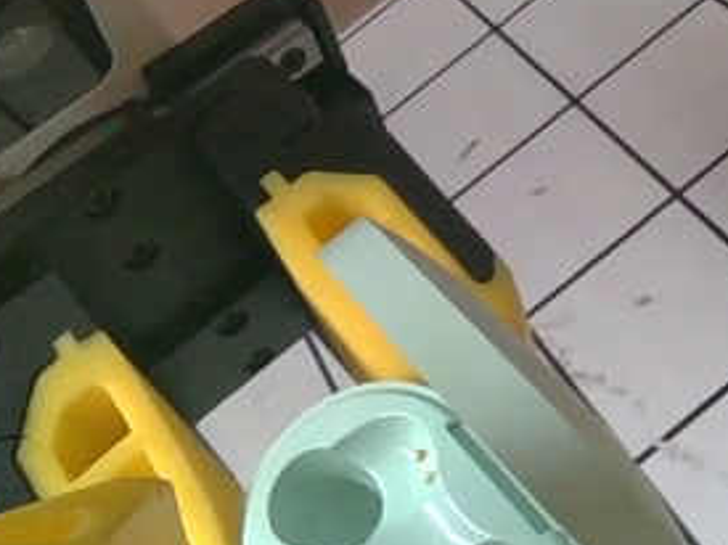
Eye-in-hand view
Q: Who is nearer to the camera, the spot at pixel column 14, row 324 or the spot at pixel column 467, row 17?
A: spot at pixel column 14, row 324
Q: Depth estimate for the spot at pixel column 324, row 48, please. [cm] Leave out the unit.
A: 19.7
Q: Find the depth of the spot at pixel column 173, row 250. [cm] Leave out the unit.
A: 19.0
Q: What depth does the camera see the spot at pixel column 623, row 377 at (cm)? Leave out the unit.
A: 47.3
